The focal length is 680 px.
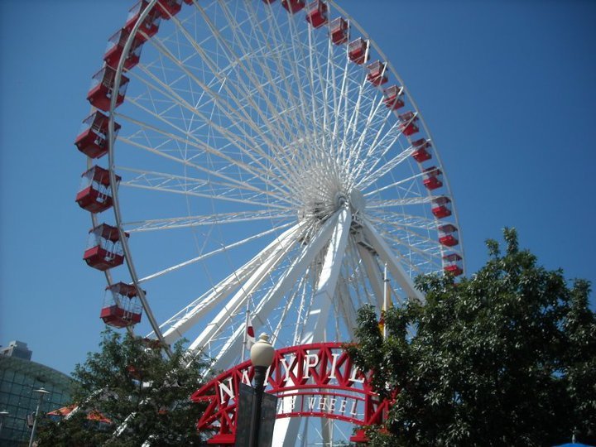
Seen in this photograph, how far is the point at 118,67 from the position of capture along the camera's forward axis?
24.1 m

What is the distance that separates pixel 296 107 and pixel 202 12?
5.14 meters

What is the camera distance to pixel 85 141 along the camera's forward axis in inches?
978

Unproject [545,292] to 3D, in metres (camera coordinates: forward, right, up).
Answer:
(14.75, 5.39, -1.51)

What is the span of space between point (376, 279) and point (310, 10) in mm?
12642

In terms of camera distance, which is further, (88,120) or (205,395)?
(88,120)

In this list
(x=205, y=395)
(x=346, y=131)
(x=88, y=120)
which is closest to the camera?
(x=205, y=395)

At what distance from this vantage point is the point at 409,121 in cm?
3497

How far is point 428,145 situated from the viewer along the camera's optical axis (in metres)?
35.8

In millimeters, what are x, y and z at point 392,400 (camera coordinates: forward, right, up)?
(15305, 2144, -3998)

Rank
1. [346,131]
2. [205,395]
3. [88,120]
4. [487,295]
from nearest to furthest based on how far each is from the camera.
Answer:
[487,295]
[205,395]
[88,120]
[346,131]

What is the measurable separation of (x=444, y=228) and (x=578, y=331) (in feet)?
70.3

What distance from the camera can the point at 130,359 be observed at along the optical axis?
22.3m

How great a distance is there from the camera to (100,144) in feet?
82.0

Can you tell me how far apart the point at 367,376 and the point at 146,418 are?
724 centimetres

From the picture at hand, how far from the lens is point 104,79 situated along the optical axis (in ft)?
83.3

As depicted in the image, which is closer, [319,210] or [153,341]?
[153,341]

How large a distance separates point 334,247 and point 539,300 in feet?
40.9

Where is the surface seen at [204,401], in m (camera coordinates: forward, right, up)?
(21.06, -2.93, -5.53)

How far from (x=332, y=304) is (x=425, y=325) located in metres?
11.7

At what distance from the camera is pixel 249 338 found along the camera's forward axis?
21.2 meters

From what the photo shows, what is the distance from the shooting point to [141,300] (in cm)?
2356

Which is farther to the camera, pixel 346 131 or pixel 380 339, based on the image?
pixel 346 131
